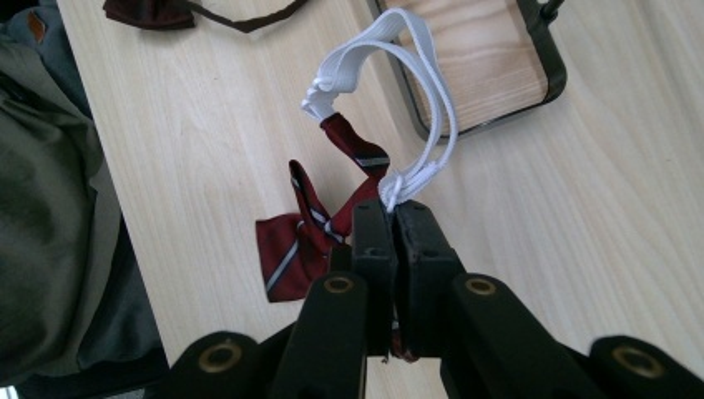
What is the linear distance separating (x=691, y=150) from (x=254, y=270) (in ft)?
1.050

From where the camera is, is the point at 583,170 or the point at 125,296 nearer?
the point at 583,170

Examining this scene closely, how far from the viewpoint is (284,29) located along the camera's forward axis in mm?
271

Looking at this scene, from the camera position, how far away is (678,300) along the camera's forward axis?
0.247 metres

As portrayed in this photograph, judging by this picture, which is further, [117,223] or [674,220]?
[117,223]

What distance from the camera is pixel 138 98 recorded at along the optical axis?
27.6cm

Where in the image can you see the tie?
(299, 241)

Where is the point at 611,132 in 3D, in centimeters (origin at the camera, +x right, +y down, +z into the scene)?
(18.4, -4.7, 25.4)

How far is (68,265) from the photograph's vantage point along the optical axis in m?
0.331

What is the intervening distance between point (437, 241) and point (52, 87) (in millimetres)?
395

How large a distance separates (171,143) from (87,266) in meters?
0.175

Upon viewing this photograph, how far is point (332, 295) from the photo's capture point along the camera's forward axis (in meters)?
0.069

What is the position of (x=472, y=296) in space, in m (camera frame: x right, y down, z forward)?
(0.023, 0.018, 0.068)

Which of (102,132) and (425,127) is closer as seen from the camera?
(425,127)

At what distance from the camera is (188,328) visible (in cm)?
26.6

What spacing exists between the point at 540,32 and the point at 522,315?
0.249 meters

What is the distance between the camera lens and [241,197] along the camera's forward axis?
26.8cm

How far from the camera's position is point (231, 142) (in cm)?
27.0
